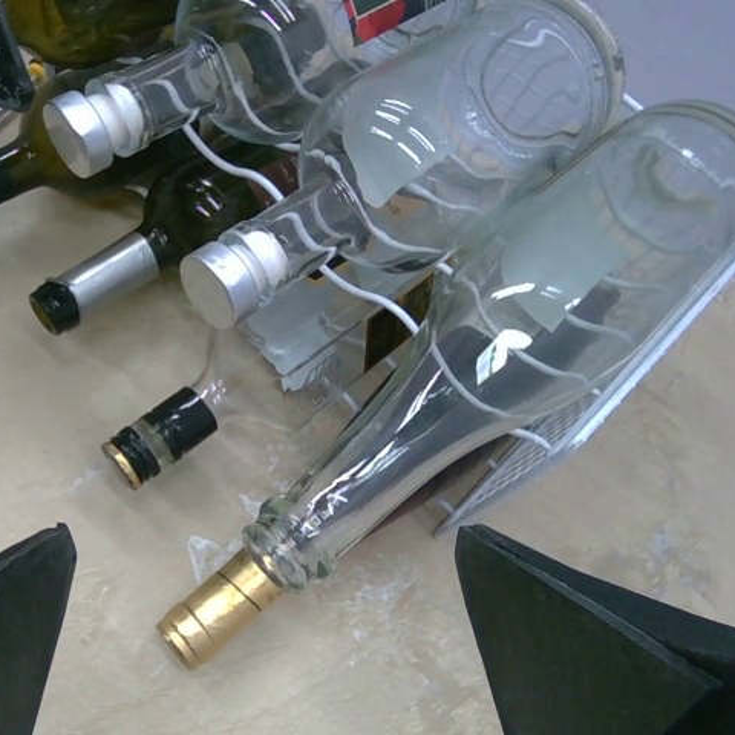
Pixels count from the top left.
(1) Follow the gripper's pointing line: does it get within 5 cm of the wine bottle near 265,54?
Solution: Yes
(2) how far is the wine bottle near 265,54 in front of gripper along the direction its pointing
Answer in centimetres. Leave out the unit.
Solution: 23.6
